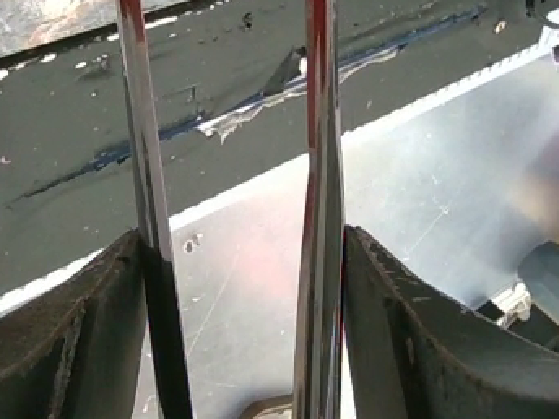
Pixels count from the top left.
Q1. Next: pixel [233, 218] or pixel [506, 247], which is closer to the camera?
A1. pixel [233, 218]

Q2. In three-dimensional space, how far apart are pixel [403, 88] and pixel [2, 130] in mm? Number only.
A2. 246

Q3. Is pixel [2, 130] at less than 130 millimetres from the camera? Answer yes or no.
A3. No

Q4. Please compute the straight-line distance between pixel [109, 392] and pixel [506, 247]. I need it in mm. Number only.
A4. 669

